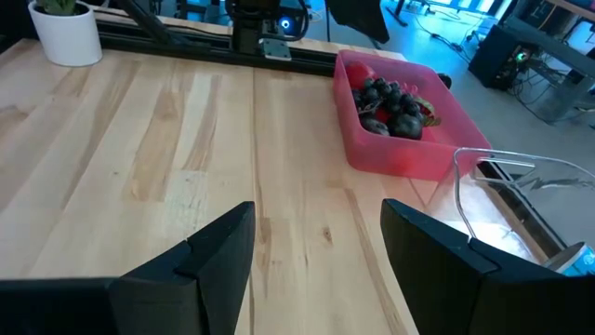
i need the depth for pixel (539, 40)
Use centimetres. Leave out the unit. 287.9
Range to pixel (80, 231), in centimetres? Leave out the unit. 27.4
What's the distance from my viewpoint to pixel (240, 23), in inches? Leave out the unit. 20.6
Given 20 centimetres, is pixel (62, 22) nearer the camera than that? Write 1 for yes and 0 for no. 0
